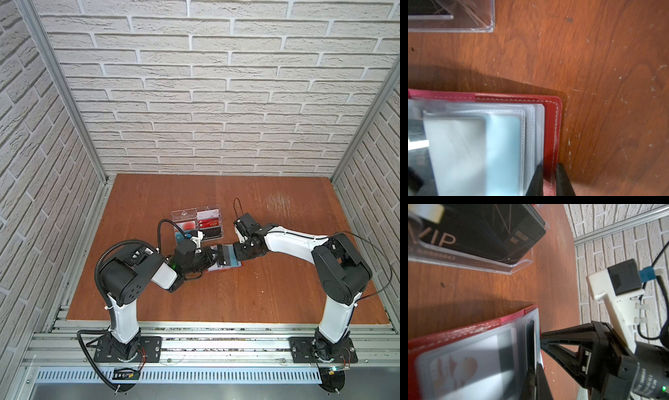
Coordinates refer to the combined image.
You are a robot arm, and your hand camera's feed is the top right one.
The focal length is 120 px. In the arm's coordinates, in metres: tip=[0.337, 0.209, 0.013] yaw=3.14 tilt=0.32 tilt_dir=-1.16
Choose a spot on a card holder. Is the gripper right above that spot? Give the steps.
Card holder: pixel (552, 111)
Going straight down, the gripper lands at: (548, 170)
Error right in the picture ≈ 0.003 m
Error up in the picture ≈ 0.043 m
Picture right, in the arm's axes = (cos(yaw), sin(yaw)) = (cos(3.14), sin(3.14)) = (-1.000, 0.002)
Picture up, in the arm's axes = (-sin(yaw), cos(yaw)) = (-0.002, -1.000)
Move = error right · picture right + error up · picture up = 0.003 · (-1.000, 0.002) + 0.043 · (-0.002, -1.000) = (-0.003, -0.043) m
New position = tip + move = (0.337, 0.209) + (-0.003, -0.043) = (0.334, 0.166) m
Distance to move = √((-0.003)² + (-0.043)²) = 0.043 m
Lined up (within 0.02 m)? 0.043 ≥ 0.02, so no
